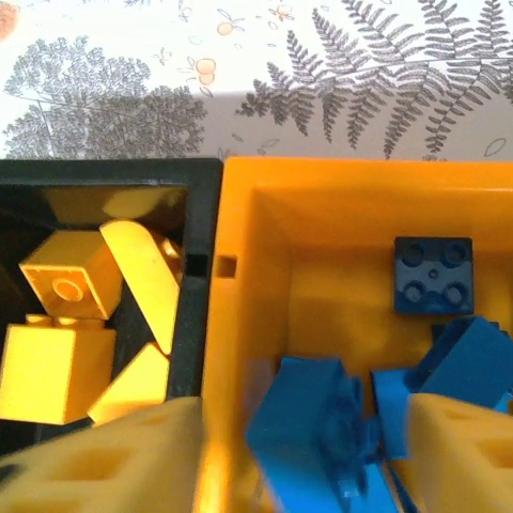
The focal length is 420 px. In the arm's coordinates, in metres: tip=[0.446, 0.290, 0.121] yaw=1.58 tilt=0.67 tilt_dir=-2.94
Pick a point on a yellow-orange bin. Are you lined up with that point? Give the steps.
Yellow-orange bin: at (320, 289)
Going straight down, the gripper lands at: (327, 392)
Offset right in the picture ≈ -0.007 m
Offset up in the picture ≈ 0.041 m
Picture right, in the arm's axes = (cos(yaw), sin(yaw)) = (cos(1.58), sin(1.58)) = (-0.009, 1.000)
Picture up, in the arm's axes = (-sin(yaw), cos(yaw)) = (-1.000, -0.009)
Move = offset right × picture right + offset up × picture up = -0.007 × (-0.009, 1.000) + 0.041 × (-1.000, -0.009) = (-0.041, -0.007) m
Goal = tip + move = (0.446, 0.290) + (-0.041, -0.007) = (0.405, 0.283) m
Distance to move = √((-0.041)² + (-0.007)²) = 0.042 m
Lined up (within 0.02 m)? 0.042 ≥ 0.02, so no
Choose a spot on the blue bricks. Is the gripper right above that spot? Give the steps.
Blue bricks: at (468, 358)
Going straight down, the gripper lands at: (327, 392)
Offset right in the picture ≈ 0.048 m
Offset up in the picture ≈ 0.010 m
Picture right, in the arm's axes = (cos(yaw), sin(yaw)) = (cos(1.58), sin(1.58)) = (-0.009, 1.000)
Picture up, in the arm's axes = (-sin(yaw), cos(yaw)) = (-1.000, -0.009)
Move = offset right × picture right + offset up × picture up = 0.048 × (-0.009, 1.000) + 0.010 × (-1.000, -0.009) = (-0.010, 0.048) m
Goal = tip + move = (0.446, 0.290) + (-0.010, 0.048) = (0.436, 0.338) m
Distance to move = √((-0.010)² + 0.048²) = 0.049 m
Lined up (within 0.02 m)? 0.049 ≥ 0.02, so no
